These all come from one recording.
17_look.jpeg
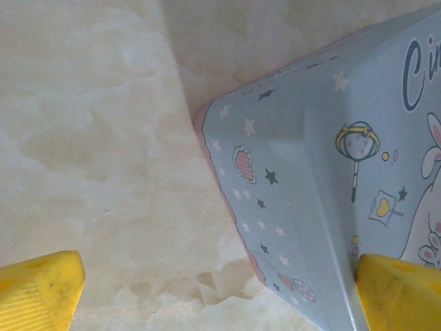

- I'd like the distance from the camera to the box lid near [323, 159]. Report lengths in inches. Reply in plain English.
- Relative to the camera, the box lid near [323, 159] sits at a depth of 3.0 in.
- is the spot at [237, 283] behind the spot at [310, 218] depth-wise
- Yep.
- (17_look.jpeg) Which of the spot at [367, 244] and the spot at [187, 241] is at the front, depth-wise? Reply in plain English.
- The spot at [367, 244] and the spot at [187, 241] differ in depth, and the closer of them is the spot at [367, 244].
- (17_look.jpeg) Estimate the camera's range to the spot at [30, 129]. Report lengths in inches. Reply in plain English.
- The depth at the spot at [30, 129] is 4.1 in.
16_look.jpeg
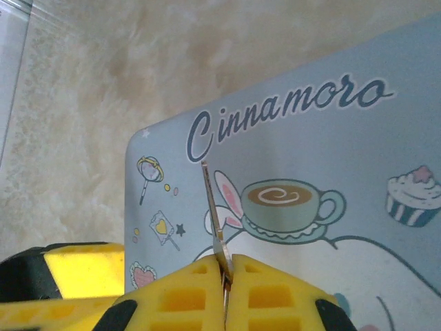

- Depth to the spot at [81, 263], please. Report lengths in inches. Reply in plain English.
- The spot at [81, 263] appears at a camera distance of 6.5 in.
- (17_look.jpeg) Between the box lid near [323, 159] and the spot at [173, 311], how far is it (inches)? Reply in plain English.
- Going straight from the spot at [173, 311] to the box lid near [323, 159] covers 4.7 in.
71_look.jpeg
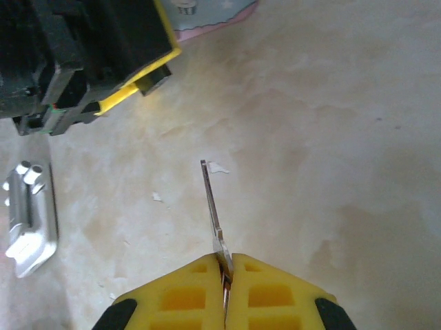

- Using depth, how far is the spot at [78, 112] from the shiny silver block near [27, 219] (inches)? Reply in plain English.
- The actual distance between the spot at [78, 112] and the shiny silver block near [27, 219] is close to 7.1 in.
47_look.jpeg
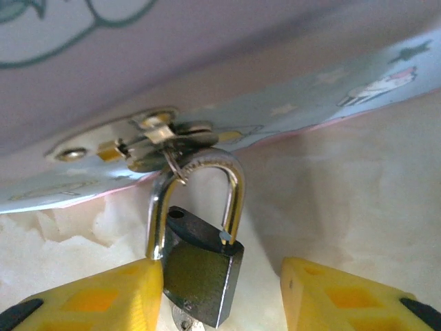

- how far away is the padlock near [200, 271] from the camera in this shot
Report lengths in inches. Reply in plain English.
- The padlock near [200, 271] is at a depth of 3.4 in.
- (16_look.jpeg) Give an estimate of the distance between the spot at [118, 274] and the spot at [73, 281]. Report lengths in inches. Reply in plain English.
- The spot at [118, 274] and the spot at [73, 281] are 1.2 in apart.
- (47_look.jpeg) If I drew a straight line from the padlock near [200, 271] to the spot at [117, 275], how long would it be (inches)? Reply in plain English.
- In the real scene, the padlock near [200, 271] and the spot at [117, 275] are separated by 1.0 in, point to point.
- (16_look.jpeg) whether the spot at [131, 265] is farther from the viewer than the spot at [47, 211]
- Nope.
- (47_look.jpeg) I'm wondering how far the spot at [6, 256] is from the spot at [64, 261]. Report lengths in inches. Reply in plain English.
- Measured in 3D, the distance from the spot at [64, 261] to the spot at [6, 256] is 1.4 in.
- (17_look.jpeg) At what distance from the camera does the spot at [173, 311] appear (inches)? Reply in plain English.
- Relative to the camera, the spot at [173, 311] sits at a depth of 5.7 in.
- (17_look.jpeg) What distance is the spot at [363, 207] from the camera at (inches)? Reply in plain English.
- The spot at [363, 207] appears at a camera distance of 3.5 in.
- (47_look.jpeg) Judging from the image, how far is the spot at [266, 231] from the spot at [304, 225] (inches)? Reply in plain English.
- The 3D distance between the spot at [266, 231] and the spot at [304, 225] comes to 0.5 in.
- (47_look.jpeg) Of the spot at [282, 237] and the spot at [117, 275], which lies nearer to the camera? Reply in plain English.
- Between the spot at [282, 237] and the spot at [117, 275], the one closer to the camera is the spot at [117, 275].
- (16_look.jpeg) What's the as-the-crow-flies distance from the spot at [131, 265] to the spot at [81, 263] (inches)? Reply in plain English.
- The direct distance between the spot at [131, 265] and the spot at [81, 263] works out to 1.9 in.
